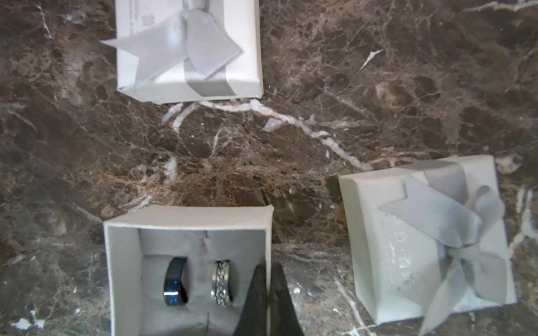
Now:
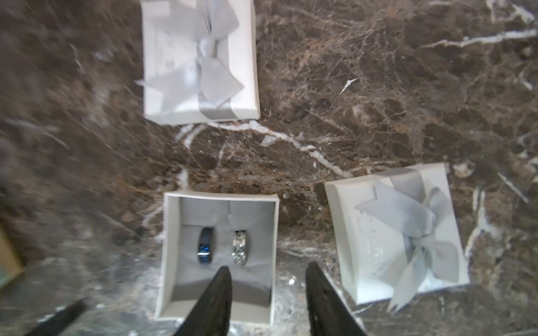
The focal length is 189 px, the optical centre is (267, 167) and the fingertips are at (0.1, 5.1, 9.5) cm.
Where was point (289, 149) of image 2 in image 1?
[298, 135]
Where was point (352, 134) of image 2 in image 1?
[374, 118]
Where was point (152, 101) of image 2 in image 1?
[126, 68]
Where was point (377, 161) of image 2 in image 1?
[403, 151]
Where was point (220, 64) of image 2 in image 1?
[212, 20]
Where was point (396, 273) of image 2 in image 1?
[427, 290]
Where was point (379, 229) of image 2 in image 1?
[408, 235]
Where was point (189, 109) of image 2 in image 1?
[173, 81]
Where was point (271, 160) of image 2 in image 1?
[275, 148]
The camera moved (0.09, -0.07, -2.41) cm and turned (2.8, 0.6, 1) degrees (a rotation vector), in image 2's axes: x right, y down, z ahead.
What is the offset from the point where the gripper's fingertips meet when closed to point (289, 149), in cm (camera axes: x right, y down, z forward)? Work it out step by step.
Match in image 1: (298, 135)
Lens distortion: small
Corrected for the turn = (298, 135) rotated by (-2.8, -0.6, -1) degrees = (295, 144)
Parallax in x = 295 − 289 = 6 px, too small to triangulate
Depth by eye ≈ 15.2 cm
Right of the camera ≈ 1.8 cm
Down from the camera ≈ -1.3 cm
Offset = (right, down, depth) − fingertips = (1.8, -1.3, 15.2) − (0.1, 5.1, 9.5) = (1.7, -6.4, 5.7) cm
Is that point where the fingertips would close? no
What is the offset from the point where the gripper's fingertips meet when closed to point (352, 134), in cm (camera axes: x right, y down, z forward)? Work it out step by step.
Match in image 1: (374, 118)
Lens distortion: small
Corrected for the turn = (374, 118) rotated by (-2.8, -0.6, -1) degrees = (369, 126)
Parallax in x = 369 − 352 = 17 px
Pixels from centre = 369 − 267 = 102 px
Depth = (focal length × move right − pixels from centre × move ahead) / parallax = (189 × 0.09 − 102 × (-2.41)) / 17 = (17.01 − (-245.82)) / 17 = 262.83 / 17 = 15.5 cm
Right of the camera ≈ 7.0 cm
Down from the camera ≈ -2.5 cm
Offset = (right, down, depth) − fingertips = (7.0, -2.5, 15.5) − (0.1, 5.1, 9.5) = (6.9, -7.6, 6.0) cm
Is that point where the fingertips would close? no
